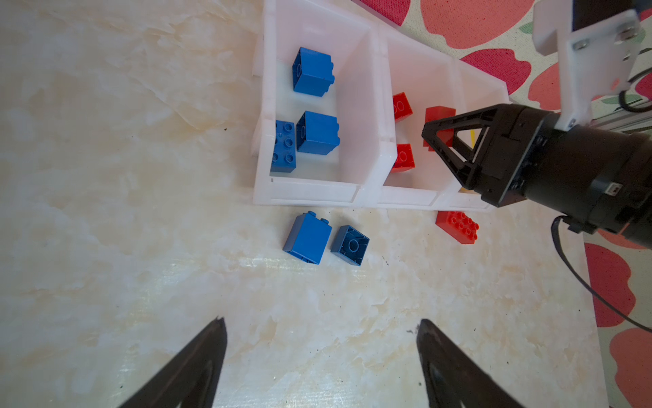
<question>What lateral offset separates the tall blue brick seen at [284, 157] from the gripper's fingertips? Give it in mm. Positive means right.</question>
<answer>-39</answer>
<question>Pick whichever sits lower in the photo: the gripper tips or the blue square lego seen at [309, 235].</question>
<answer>The gripper tips.</answer>
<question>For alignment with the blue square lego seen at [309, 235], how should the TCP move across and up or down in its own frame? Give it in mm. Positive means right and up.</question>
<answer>-13, -41</answer>
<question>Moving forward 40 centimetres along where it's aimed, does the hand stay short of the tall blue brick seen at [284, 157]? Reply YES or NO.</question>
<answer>NO.</answer>
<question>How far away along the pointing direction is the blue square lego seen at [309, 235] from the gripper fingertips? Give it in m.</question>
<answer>0.121</answer>
